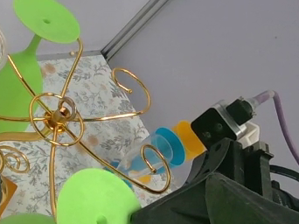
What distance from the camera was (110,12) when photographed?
2.761 ft

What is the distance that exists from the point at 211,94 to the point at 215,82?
30 millimetres

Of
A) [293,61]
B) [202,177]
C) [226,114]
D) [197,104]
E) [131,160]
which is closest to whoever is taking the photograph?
[202,177]

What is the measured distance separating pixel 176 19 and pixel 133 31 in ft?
0.415

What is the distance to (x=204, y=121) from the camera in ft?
1.152

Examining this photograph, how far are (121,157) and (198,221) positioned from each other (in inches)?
22.38

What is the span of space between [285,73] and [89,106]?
450mm

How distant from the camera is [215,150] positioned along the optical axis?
30.3 centimetres

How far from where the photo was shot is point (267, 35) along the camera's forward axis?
796mm

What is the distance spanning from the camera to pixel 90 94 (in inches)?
33.70

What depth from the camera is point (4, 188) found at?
21.41 inches

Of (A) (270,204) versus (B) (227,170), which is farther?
(B) (227,170)

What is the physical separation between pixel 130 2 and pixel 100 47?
7.52 inches

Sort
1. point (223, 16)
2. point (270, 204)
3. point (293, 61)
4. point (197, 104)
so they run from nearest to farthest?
point (270, 204) < point (293, 61) < point (223, 16) < point (197, 104)

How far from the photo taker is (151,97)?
0.982 m

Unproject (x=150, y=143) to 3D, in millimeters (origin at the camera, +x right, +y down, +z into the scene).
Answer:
(1, 62, 678)

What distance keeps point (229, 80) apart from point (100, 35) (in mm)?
358

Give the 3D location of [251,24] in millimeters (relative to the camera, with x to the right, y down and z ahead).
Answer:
(226, -196, 809)

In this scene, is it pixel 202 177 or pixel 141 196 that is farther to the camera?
pixel 141 196

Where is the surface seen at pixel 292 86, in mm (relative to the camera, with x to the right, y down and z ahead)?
(309, -55, 784)

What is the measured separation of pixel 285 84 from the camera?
0.791 meters

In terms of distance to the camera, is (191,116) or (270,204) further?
(191,116)

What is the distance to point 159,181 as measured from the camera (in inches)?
33.97
